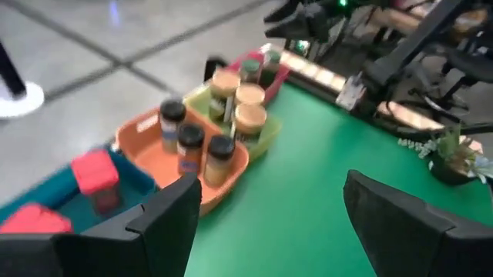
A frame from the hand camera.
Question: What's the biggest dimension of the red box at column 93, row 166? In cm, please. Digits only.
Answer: 9.5

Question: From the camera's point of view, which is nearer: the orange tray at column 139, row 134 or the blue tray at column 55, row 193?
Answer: blue tray

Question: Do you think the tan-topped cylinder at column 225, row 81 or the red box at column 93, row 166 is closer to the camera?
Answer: red box

